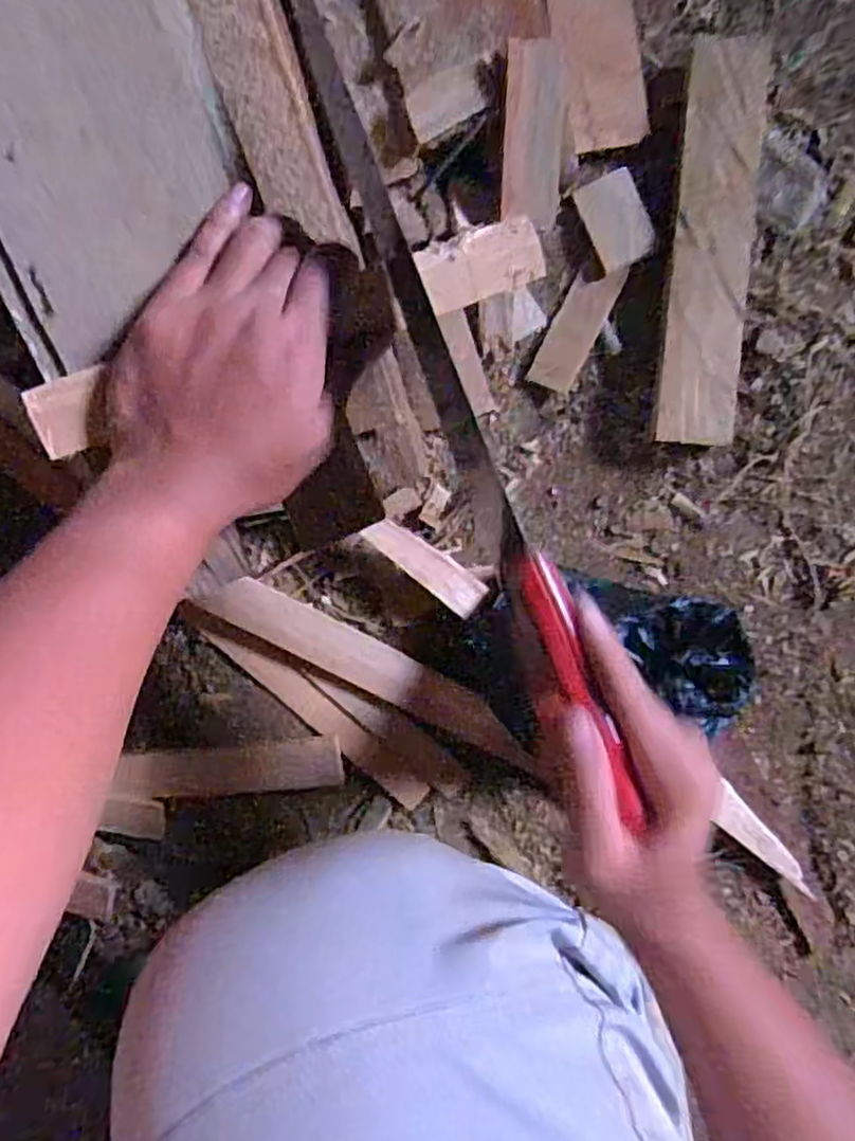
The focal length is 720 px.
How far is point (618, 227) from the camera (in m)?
0.477
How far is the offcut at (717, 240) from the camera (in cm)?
47.3
